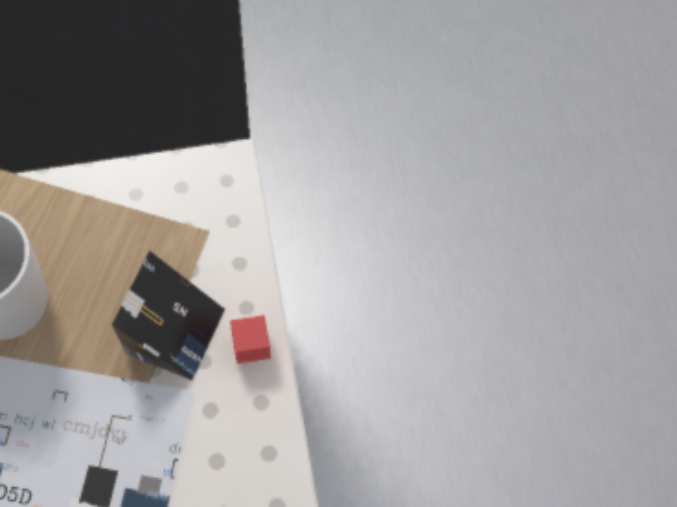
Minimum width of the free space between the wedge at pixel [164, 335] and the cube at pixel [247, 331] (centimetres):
1.3
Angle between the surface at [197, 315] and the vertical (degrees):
41
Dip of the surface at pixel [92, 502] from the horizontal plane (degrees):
0
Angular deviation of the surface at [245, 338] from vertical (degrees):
90
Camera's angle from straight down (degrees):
25
